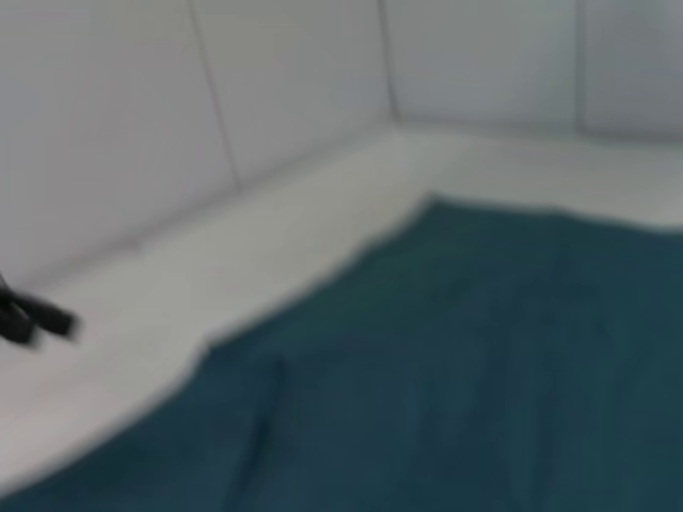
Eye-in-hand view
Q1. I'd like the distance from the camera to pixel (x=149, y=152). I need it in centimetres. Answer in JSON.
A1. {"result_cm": 85.5}

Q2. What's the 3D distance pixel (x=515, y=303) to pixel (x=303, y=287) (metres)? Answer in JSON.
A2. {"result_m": 0.226}

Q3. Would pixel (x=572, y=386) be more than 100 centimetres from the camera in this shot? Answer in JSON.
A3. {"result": false}

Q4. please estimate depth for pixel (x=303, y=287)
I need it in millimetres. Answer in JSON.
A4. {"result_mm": 690}

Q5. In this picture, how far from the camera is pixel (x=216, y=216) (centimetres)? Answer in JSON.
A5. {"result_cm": 93.0}

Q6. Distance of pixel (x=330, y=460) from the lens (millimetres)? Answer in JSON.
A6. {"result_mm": 451}

